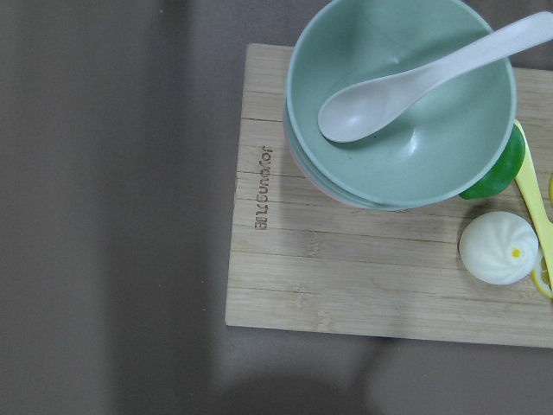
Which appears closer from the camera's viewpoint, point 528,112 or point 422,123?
point 422,123

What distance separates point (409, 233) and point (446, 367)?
0.125 m

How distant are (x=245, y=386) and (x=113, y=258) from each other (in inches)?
6.32

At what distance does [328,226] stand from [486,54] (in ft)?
0.550

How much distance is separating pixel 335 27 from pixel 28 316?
342 mm

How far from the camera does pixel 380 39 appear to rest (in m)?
0.273

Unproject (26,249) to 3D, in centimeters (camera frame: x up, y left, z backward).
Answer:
(-3.8, 21.8, -34.6)

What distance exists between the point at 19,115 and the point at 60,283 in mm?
149

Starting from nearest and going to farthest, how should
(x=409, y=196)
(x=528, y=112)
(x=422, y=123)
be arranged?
(x=409, y=196) < (x=422, y=123) < (x=528, y=112)

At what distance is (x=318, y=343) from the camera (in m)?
0.351

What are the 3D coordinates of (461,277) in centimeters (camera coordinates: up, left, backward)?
(-6.1, -15.7, -34.1)

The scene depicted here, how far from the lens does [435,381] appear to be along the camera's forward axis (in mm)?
352

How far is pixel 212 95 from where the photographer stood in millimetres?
344

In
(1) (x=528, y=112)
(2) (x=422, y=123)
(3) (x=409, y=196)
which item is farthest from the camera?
(1) (x=528, y=112)

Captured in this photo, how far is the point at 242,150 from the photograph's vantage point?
0.334m

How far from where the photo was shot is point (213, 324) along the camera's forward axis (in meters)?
0.349

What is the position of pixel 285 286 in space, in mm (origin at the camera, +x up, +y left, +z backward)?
(-68, -7, -337)

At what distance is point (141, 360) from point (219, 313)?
81 mm

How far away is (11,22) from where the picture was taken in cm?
34.2

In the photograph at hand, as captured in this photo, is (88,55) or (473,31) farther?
(88,55)

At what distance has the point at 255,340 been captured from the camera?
350 mm

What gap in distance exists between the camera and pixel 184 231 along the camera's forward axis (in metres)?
0.347
